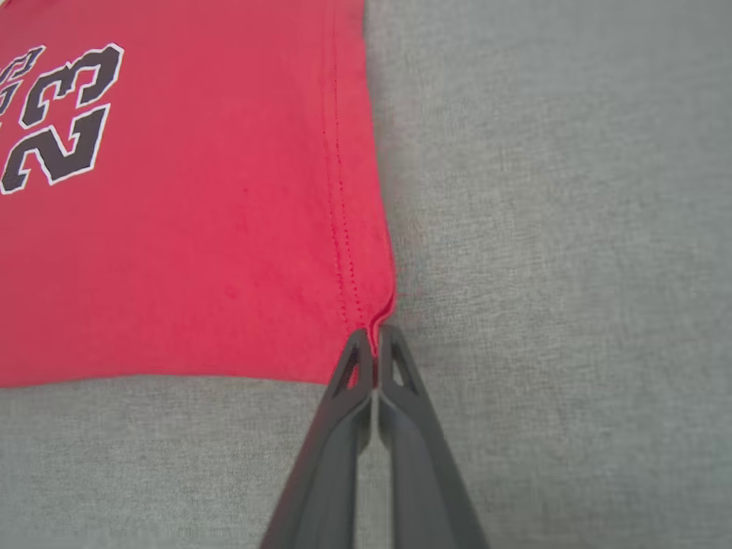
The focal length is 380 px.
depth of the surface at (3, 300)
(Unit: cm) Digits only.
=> 17.6
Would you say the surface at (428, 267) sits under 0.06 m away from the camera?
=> No.
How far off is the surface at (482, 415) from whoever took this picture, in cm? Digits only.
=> 11.6
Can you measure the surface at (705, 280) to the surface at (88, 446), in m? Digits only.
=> 0.232
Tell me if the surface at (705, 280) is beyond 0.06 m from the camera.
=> Yes.
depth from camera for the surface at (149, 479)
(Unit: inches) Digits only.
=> 5.5
